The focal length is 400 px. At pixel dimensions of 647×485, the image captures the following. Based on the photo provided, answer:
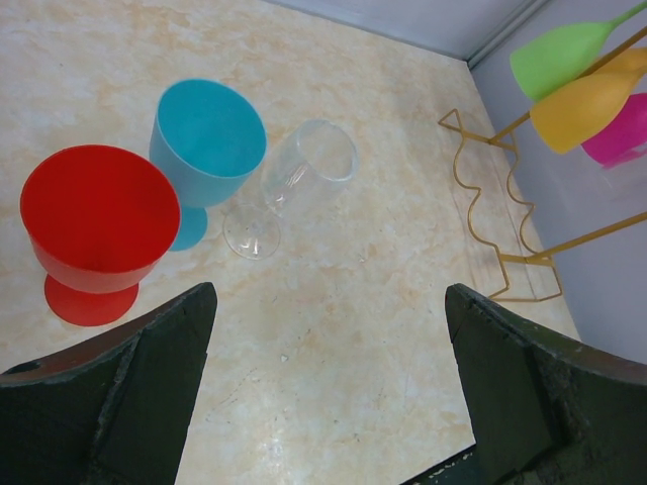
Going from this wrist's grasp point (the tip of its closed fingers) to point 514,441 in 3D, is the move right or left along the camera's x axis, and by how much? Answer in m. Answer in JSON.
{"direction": "right", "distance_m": 0.043}

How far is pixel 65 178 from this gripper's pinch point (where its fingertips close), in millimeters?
194

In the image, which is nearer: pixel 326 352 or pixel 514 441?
pixel 514 441

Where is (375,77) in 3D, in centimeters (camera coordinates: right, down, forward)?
(8.3, -29.2, 69.2)

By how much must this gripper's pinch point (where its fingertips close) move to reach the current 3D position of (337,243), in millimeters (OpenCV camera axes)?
(10, -19, 368)

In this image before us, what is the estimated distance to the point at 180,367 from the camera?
11.6 centimetres

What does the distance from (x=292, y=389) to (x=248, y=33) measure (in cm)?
49.3

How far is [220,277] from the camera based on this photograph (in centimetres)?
42.1

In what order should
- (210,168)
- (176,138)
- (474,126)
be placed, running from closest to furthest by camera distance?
1. (176,138)
2. (210,168)
3. (474,126)

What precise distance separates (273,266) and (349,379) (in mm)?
157

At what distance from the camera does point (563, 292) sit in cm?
75.2

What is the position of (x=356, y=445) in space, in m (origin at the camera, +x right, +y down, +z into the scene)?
(0.030, 0.221, 0.429)

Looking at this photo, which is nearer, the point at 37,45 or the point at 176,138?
the point at 176,138

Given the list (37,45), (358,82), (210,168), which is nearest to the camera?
(210,168)

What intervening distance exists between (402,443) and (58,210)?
42.0 centimetres

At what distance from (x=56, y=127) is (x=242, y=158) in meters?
0.218

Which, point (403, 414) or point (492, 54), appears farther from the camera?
point (492, 54)

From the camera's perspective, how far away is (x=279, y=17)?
621 millimetres

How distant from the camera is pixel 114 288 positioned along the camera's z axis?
9.87 inches

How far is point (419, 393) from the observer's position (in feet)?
1.626

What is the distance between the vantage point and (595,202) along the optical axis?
750mm

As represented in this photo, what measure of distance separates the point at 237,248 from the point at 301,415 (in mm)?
193

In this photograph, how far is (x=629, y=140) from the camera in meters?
0.561

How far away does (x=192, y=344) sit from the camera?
0.126 metres

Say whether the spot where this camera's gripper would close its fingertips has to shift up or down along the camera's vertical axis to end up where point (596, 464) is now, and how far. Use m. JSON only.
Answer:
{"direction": "down", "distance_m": 0.019}

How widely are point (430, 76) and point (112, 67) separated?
1.910 feet

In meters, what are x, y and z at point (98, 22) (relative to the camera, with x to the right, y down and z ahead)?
(-0.269, -0.258, 0.456)
